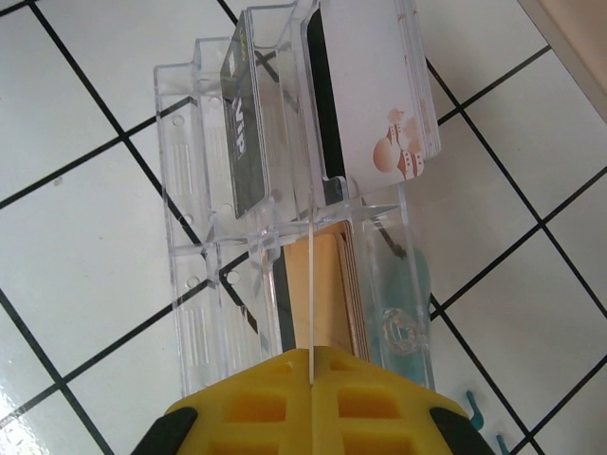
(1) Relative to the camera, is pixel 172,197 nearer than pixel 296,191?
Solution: no
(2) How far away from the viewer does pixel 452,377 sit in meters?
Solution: 0.232m
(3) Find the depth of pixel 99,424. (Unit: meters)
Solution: 0.197m
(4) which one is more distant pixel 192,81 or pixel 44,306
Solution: pixel 192,81
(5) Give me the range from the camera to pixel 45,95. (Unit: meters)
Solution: 0.216m
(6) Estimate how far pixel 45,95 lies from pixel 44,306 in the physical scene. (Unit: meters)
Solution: 0.121m
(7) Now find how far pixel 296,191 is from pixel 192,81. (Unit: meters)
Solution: 0.127m
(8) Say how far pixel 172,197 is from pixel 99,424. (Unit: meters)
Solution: 0.129m
